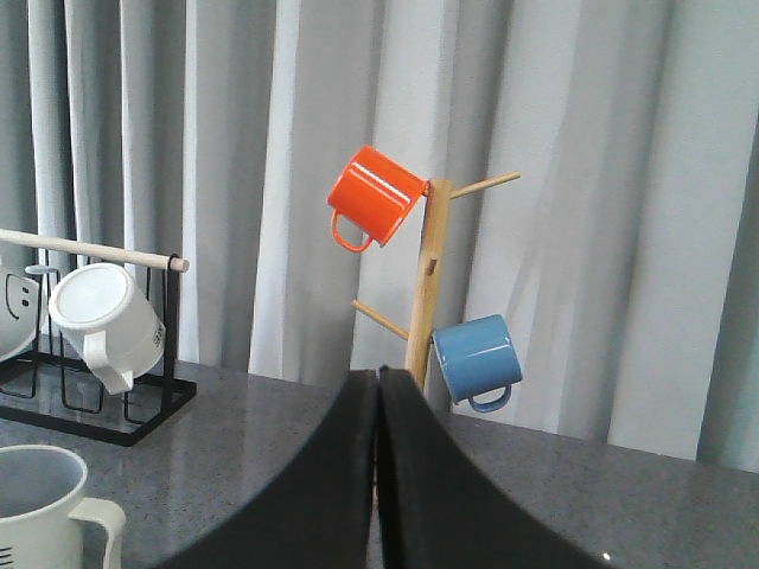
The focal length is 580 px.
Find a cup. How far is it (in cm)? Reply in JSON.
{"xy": [478, 360], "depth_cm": 52.9}
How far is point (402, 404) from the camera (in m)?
0.10
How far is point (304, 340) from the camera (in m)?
0.77
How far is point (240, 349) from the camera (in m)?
0.80
